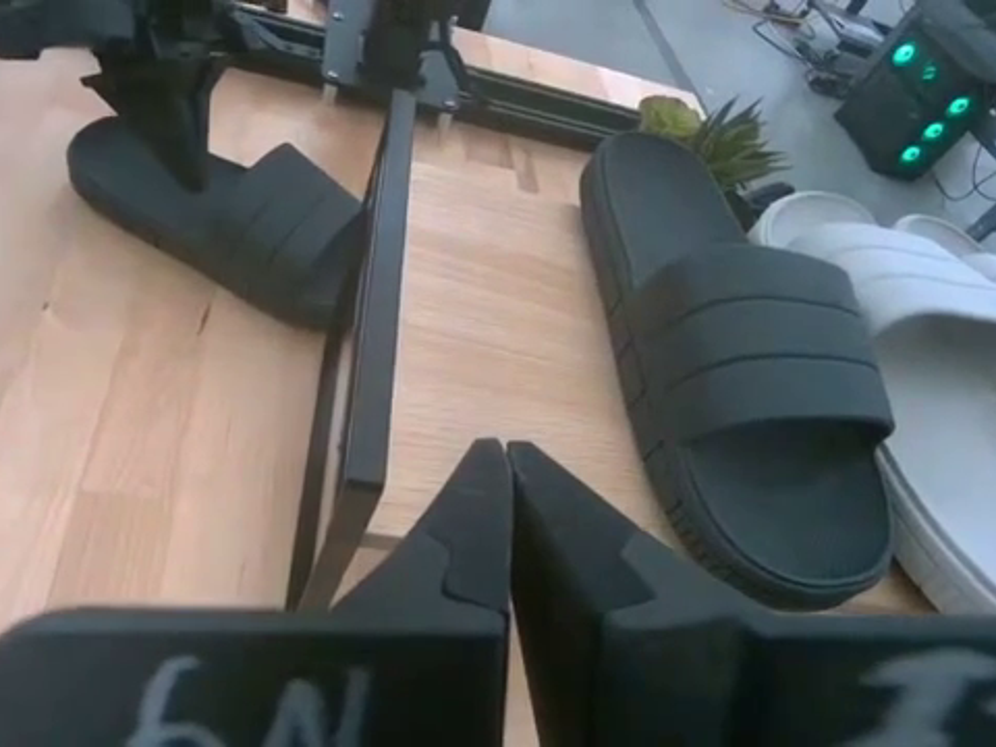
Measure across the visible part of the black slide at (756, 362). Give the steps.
Actual size ≈ 8.9 cm
Endpoints: (624, 400), (866, 331)
Size in pixels = √((866 - 624)² + (400 - 331)²) = 252 px
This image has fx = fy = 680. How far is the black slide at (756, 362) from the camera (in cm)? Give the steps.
Distance from the camera = focal length · actual size / size in pixels = 680 · 8.9 / 252 = 24.0 cm
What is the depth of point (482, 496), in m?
0.082
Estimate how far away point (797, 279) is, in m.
0.242
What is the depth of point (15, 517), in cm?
31.0
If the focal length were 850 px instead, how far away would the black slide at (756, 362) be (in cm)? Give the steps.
Distance from the camera = focal length · actual size / size in pixels = 850 · 8.9 / 252 = 30.0 cm
